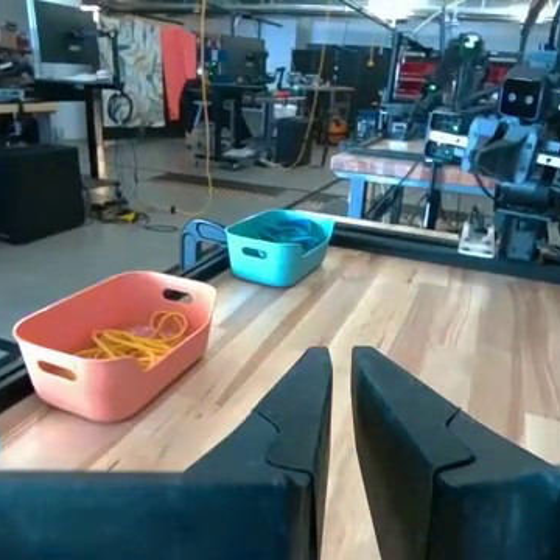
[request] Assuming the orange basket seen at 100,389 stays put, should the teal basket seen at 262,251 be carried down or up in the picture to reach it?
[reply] Down
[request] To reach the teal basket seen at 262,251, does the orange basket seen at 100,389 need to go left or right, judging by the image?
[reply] Right
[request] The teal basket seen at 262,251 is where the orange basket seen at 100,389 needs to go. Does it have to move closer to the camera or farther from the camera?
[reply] Farther
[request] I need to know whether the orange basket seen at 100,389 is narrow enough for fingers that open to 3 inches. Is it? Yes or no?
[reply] No
